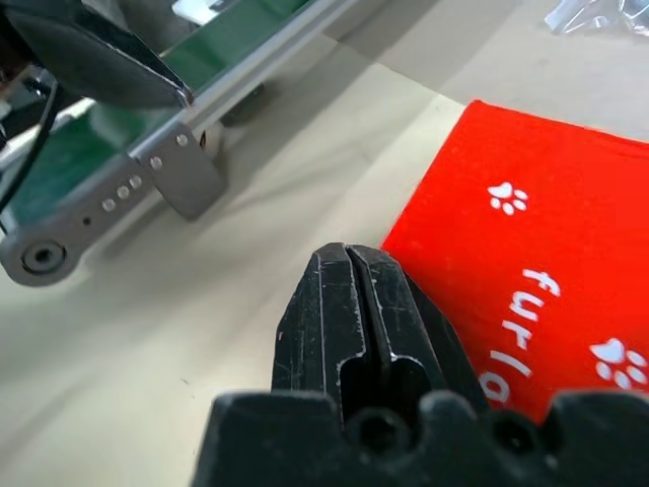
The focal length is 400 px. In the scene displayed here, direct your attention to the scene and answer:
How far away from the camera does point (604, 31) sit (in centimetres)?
28.1

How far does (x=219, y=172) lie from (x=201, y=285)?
0.315ft

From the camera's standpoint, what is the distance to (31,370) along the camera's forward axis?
247 millimetres

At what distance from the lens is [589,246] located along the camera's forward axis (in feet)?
0.297

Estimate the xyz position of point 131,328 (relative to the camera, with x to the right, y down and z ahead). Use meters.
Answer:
(-0.116, 0.052, 0.244)

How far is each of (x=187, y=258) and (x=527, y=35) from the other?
0.983 ft

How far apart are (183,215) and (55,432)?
0.149 meters

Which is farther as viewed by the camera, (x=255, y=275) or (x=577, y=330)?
(x=255, y=275)

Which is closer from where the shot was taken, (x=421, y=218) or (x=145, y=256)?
(x=421, y=218)

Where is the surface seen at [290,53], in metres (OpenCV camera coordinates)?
(-0.024, -0.151, 0.319)

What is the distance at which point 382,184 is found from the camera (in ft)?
0.839

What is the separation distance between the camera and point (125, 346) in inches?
9.39

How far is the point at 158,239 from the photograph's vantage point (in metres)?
0.279

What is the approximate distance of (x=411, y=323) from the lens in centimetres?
6.6

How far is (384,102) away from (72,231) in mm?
228

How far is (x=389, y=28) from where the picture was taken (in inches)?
14.31

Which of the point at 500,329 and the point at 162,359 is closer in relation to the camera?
the point at 500,329

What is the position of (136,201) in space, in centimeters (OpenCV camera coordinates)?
(-11.8, -2.6, 25.6)

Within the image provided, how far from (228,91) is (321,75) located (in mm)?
96

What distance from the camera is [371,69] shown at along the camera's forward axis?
333 mm

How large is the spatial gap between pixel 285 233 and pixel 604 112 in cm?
20.5
